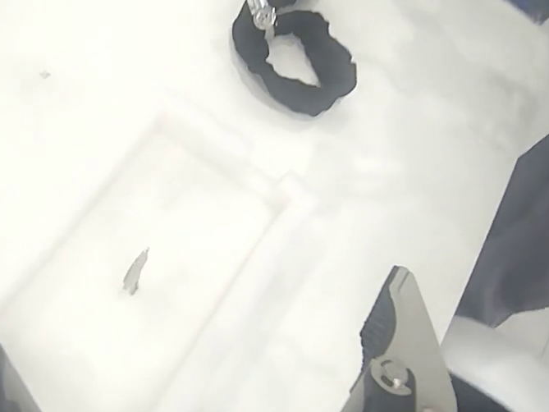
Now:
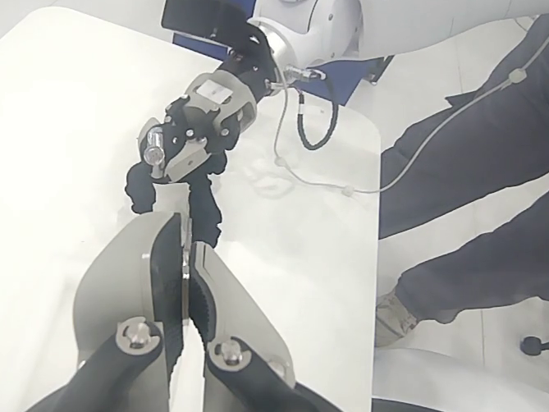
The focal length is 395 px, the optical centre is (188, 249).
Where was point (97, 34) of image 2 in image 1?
out of view
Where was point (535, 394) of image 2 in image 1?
out of view
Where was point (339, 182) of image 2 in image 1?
[490, 97]
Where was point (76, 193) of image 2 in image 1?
[175, 18]
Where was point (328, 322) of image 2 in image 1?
[424, 250]
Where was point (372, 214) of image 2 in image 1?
[517, 146]
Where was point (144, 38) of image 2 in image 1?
out of view
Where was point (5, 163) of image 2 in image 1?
out of view
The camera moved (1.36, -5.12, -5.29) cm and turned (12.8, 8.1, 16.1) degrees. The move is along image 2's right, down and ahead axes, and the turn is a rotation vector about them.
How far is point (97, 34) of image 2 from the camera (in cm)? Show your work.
Same point in image 1: out of view, so can't triangulate
Depth by eye ≈ 62.1 cm
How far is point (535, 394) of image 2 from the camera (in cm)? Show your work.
Same point in image 1: out of view, so can't triangulate
Depth by eye ≈ 77.4 cm
